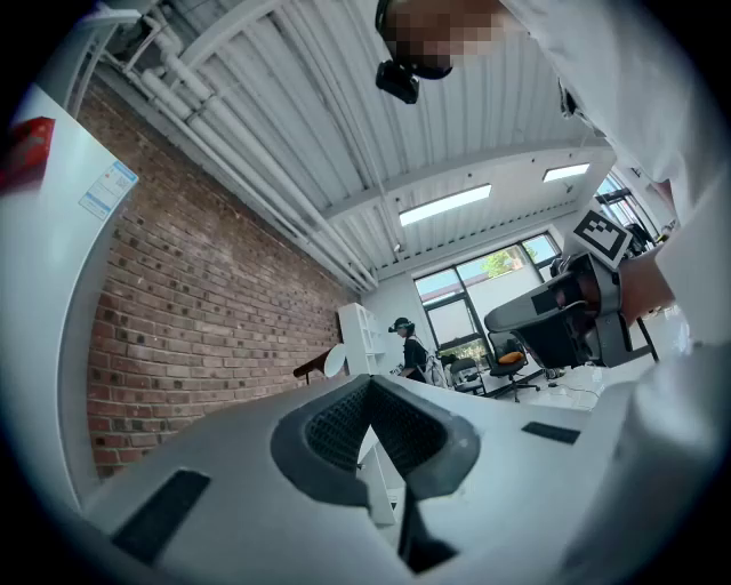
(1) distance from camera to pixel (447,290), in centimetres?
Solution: 328
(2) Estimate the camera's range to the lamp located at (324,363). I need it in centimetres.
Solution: 66
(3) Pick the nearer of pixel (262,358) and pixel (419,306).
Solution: pixel (262,358)
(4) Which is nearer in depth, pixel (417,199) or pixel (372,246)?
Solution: pixel (417,199)
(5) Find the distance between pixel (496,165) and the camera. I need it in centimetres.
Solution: 144
